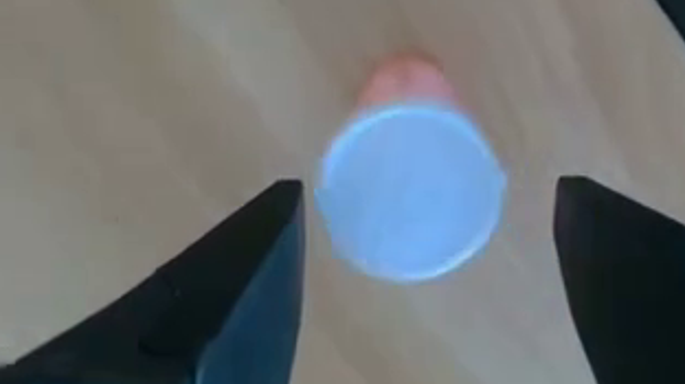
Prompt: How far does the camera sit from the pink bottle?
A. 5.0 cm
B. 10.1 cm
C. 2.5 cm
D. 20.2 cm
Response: B.

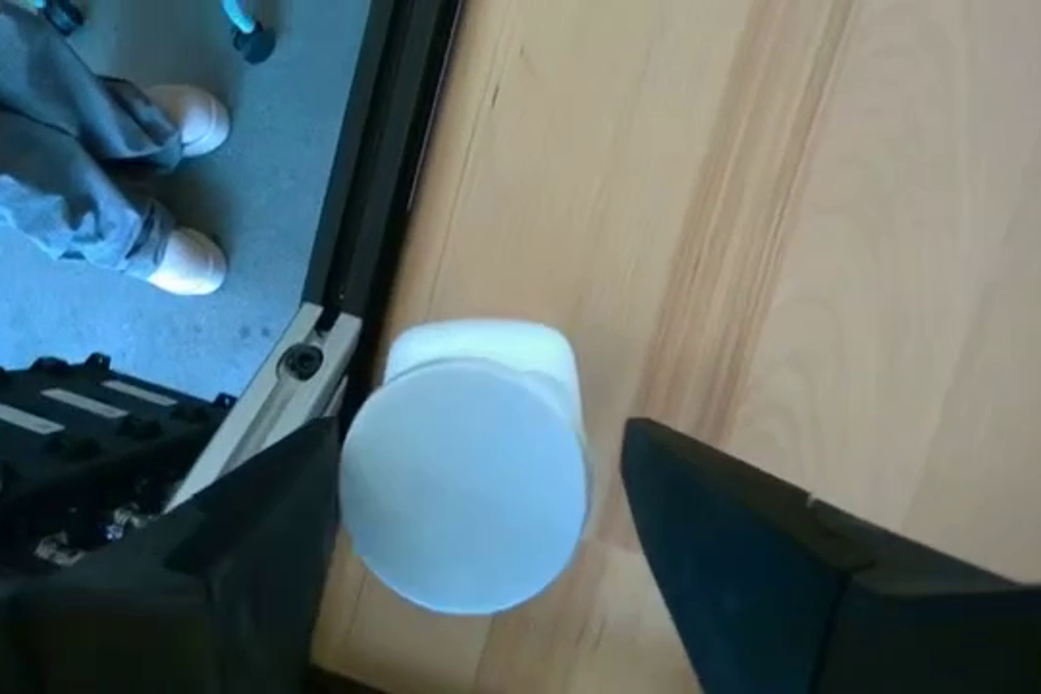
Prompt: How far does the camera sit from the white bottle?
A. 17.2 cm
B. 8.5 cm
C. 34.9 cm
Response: B.

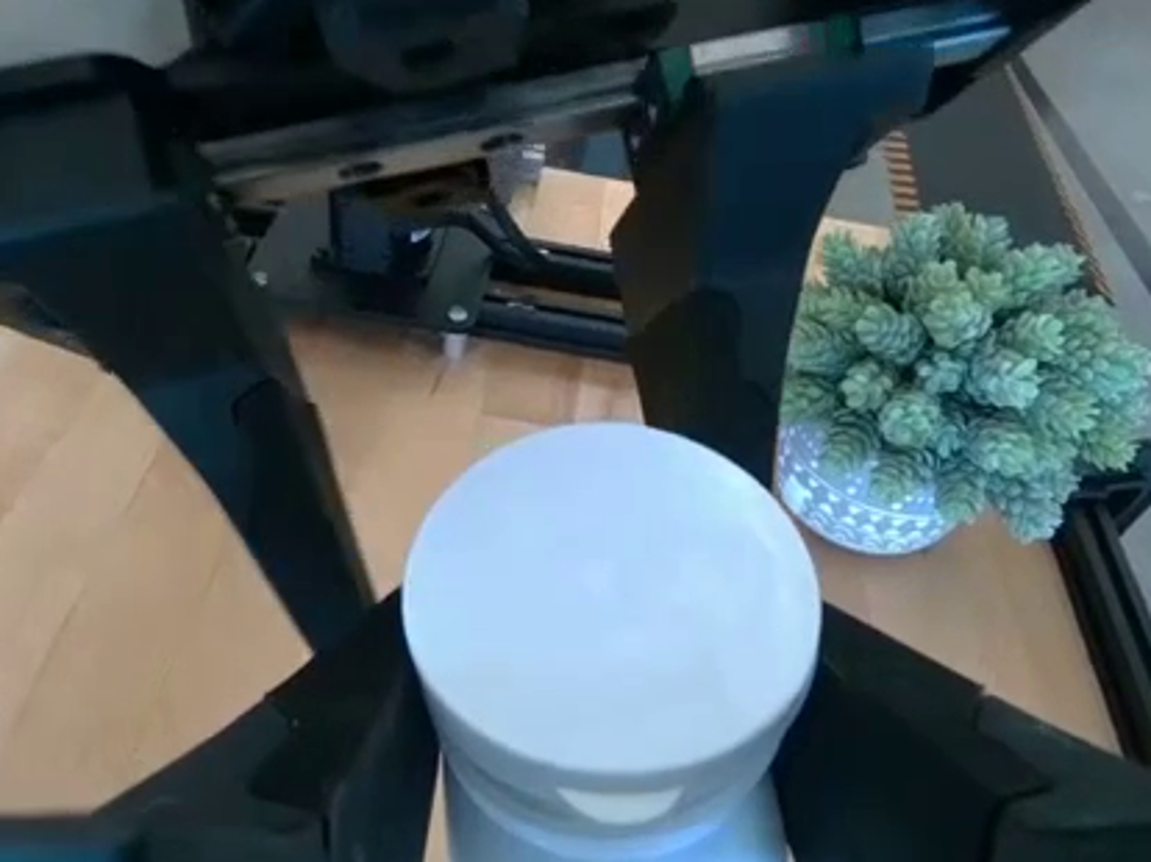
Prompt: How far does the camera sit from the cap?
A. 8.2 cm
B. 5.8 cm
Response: A.

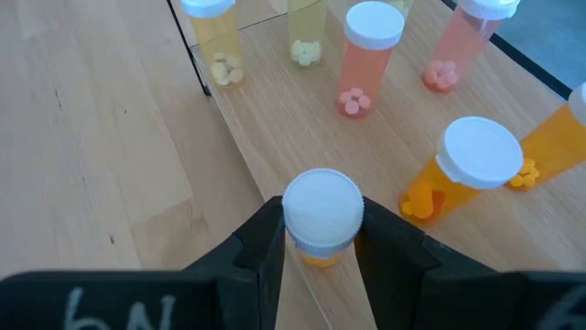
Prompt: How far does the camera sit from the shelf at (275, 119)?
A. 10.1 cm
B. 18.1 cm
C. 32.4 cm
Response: B.

